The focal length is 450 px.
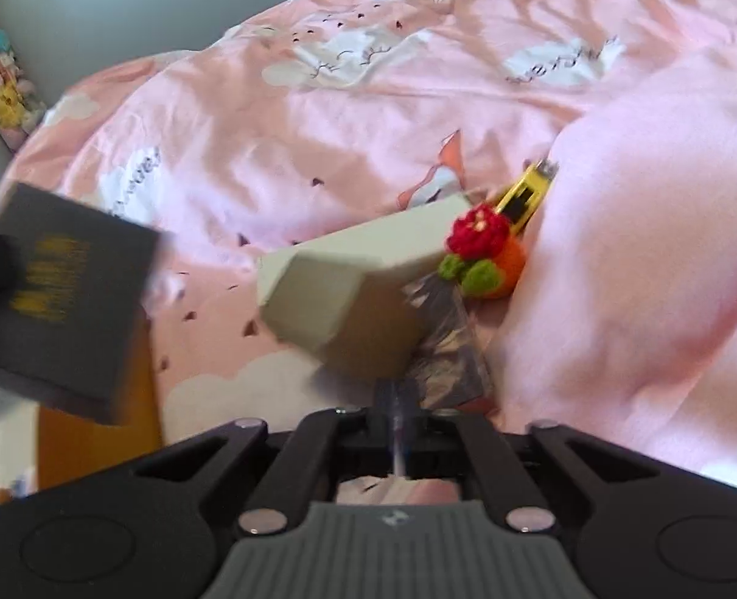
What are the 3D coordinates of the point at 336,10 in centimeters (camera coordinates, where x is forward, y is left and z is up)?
(74.3, 7.1, 54.8)

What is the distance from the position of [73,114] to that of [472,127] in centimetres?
85.2

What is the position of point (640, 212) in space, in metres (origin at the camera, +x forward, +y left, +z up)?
(0.170, -0.118, 0.037)

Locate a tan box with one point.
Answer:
(372, 340)

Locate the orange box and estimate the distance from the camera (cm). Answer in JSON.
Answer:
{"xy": [101, 451], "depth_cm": 19.6}

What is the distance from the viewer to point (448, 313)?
244 mm

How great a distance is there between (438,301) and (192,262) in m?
0.271

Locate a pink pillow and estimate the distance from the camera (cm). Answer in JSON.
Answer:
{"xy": [680, 237], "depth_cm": 15.1}

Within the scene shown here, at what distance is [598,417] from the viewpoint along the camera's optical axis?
162mm

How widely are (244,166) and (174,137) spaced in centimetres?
12.8

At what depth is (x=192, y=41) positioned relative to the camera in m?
1.659

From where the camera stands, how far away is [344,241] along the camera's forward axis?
1.006ft

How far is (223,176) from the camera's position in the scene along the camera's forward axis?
0.402 metres

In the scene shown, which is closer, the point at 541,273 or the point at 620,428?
the point at 620,428

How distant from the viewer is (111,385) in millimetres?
102

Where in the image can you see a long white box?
[357, 255]

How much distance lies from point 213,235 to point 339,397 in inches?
9.25

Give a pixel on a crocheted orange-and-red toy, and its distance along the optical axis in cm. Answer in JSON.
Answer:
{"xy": [485, 249], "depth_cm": 23.3}

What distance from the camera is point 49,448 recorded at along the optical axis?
0.513ft

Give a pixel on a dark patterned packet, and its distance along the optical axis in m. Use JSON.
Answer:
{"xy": [448, 352], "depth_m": 0.229}

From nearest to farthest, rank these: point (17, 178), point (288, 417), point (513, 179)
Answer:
point (288, 417) → point (513, 179) → point (17, 178)

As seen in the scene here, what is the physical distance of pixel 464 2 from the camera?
61.1 cm

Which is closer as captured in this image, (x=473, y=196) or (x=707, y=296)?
(x=707, y=296)
